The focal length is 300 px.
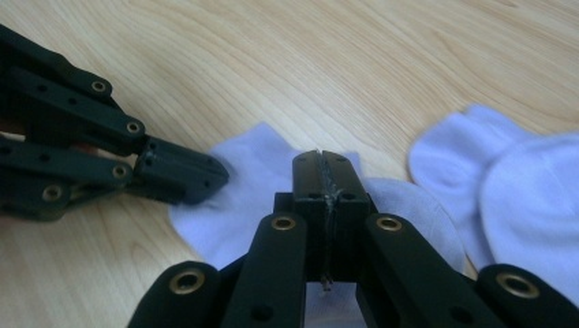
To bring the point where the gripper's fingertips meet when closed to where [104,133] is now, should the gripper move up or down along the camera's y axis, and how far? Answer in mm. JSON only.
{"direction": "up", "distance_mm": 19}

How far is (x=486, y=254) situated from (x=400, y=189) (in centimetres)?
4.8

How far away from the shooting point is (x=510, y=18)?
200 mm

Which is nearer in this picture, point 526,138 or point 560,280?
point 560,280

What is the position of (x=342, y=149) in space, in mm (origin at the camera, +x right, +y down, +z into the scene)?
(30, -8, 166)

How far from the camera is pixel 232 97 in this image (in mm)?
187

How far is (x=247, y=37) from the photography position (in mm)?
210

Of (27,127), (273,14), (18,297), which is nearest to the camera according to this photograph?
(27,127)

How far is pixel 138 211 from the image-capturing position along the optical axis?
6.23 inches

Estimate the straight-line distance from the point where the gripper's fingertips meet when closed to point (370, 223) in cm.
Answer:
4.3

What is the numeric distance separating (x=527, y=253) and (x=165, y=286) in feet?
0.467

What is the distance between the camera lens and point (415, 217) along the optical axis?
12.2 cm

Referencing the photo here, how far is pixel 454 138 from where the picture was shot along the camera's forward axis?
15.1cm

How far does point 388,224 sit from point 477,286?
0.022m

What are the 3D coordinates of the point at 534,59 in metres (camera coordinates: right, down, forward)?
(0.153, -0.065, 0.184)

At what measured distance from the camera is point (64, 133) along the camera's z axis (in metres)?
0.121

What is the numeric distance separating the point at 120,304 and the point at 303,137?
4.88 inches

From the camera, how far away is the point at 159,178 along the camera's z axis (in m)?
0.124

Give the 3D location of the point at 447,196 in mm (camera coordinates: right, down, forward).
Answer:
(78, 16, 146)

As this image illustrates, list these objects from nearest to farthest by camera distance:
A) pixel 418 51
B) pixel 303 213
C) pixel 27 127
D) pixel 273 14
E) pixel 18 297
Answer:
1. pixel 303 213
2. pixel 27 127
3. pixel 18 297
4. pixel 418 51
5. pixel 273 14

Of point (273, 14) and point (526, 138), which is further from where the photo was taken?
point (273, 14)

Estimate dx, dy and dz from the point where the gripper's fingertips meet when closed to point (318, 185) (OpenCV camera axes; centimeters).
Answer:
(0.0, 0.0, -2.9)

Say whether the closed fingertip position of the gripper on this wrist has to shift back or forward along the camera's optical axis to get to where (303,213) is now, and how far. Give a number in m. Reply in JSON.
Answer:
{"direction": "back", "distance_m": 0.035}

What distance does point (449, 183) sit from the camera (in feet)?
0.489

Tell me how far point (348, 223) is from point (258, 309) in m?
0.035

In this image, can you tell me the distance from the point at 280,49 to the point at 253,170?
0.094 metres
